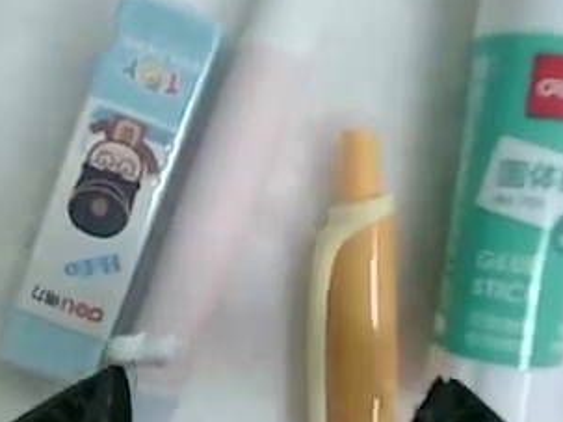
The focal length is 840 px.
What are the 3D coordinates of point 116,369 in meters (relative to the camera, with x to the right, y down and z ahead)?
(-0.025, 0.024, 0.125)

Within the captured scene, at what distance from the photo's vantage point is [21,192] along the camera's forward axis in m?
0.137

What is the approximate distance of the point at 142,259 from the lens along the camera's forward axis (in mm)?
135

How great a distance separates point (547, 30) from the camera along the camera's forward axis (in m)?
0.124

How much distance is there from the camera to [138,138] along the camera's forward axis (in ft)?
0.405

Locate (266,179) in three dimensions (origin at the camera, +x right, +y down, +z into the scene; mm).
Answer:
(-2, -5, 138)

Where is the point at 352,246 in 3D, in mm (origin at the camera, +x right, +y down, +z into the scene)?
(11, 6, 135)

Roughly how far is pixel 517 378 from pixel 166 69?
7.0 centimetres

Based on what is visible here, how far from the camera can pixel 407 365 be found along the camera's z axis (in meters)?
0.145

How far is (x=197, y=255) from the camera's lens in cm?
13.3

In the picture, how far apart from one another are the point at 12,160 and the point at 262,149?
4.2 centimetres

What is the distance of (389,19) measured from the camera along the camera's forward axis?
137 mm

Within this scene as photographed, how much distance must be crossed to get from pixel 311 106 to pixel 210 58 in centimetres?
2.2

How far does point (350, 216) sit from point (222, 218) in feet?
0.067

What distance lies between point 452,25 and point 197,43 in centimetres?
4.2

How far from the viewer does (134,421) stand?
13.5 cm

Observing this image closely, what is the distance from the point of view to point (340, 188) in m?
0.138

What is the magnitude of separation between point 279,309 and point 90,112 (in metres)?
0.047
